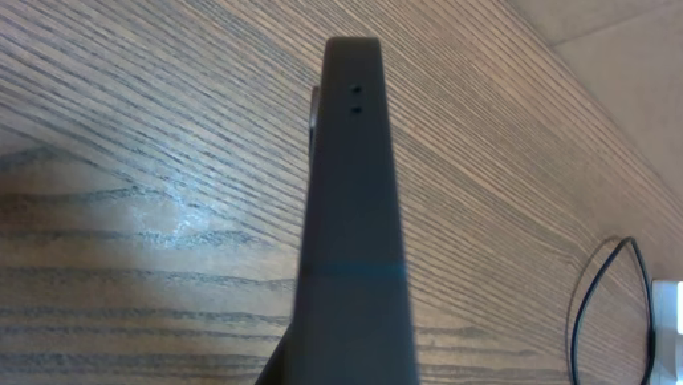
**Question:** Of pixel 509,35 and pixel 288,177, is the latter farther from the camera?
**Answer:** no

**Question:** For this image, determine the depth of pixel 663,190. (Unit: mm) Tell me briefly.
**Answer:** It's 536 millimetres away.

**Question:** If you measured from the camera, would pixel 138,93 or pixel 675,278 be closer? Tell me briefly.
**Answer:** The closer one is pixel 138,93.

**Question:** Straight-line distance, pixel 509,35 to pixel 138,93 in mm? Tell me briefly.
**Answer:** It comes to 291 millimetres.

**Question:** Under 850 millimetres from the camera, pixel 674,243?
**Answer:** yes

**Question:** What's the range from the camera to pixel 655,290 in mm? Tell me briefly.
**Answer:** Maybe 489 millimetres.

